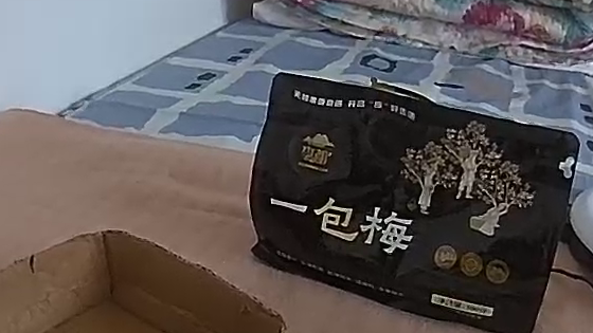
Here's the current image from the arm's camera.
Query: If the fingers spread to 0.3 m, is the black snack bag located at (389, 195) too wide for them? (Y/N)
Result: N
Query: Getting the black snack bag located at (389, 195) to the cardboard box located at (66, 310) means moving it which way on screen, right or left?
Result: left
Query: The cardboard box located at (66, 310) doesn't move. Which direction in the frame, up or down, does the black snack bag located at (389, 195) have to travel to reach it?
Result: down
